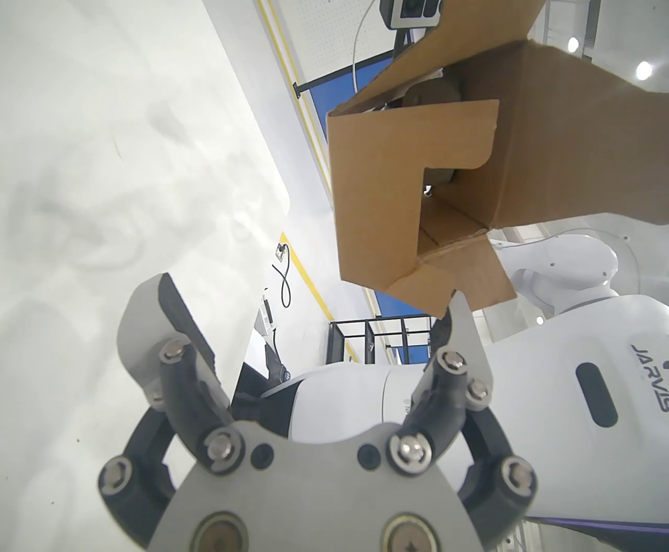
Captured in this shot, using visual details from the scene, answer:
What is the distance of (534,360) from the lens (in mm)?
311

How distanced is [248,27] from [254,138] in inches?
83.33

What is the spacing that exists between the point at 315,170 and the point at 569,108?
122.01 inches

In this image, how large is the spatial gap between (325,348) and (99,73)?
242.1cm

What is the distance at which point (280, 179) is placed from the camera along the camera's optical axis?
614mm

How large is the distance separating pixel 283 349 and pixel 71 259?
5.196 feet

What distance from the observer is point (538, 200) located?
0.099 m

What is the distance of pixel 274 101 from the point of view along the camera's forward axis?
206.7 centimetres

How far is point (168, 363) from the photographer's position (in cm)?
7.4

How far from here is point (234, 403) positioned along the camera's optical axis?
735mm

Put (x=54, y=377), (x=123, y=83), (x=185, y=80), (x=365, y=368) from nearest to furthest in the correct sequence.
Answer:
(x=54, y=377) → (x=123, y=83) → (x=185, y=80) → (x=365, y=368)

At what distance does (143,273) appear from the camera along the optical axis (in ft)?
0.849

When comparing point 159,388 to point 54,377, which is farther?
point 54,377

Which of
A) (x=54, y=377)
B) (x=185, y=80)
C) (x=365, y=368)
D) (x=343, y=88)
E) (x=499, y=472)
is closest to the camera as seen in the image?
(x=499, y=472)

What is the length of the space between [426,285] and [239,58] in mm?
2201

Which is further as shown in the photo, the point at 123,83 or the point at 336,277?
the point at 336,277

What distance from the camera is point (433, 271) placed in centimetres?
12.1

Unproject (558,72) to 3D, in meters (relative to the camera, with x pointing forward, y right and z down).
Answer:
(0.077, 0.084, -0.073)

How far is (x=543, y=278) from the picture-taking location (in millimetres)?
430

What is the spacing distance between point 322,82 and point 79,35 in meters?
2.902

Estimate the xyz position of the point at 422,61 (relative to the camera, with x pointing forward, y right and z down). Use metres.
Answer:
(0.086, 0.037, -0.079)

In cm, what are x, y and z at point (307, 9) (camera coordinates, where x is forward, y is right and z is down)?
(205.0, -11.2, -239.7)

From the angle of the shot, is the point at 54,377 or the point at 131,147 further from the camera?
the point at 131,147
